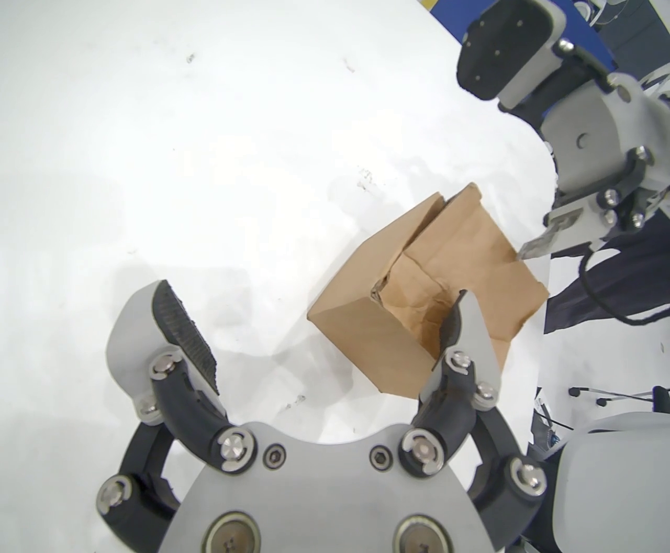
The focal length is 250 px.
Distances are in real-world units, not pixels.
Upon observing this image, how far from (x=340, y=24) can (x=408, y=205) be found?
233mm

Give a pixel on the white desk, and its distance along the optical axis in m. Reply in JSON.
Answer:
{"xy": [157, 131], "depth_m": 0.158}

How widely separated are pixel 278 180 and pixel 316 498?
0.612 ft

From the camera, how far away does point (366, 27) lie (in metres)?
0.295

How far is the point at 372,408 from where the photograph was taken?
6.93 inches

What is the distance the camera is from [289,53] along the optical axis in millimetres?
227

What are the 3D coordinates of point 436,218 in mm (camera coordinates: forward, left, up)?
(121, -54, 31)

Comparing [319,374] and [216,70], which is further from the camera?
[216,70]

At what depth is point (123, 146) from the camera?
147 mm

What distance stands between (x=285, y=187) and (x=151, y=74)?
0.400ft

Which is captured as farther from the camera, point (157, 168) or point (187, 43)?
point (187, 43)

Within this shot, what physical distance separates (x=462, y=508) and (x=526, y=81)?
0.211 metres

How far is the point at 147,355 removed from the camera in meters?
0.072

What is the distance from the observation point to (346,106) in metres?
0.241

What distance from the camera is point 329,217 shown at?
0.658 ft

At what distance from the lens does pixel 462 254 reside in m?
0.125

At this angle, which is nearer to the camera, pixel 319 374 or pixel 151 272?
pixel 151 272

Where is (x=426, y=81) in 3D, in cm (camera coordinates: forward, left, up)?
(32.1, -13.6, 26.7)
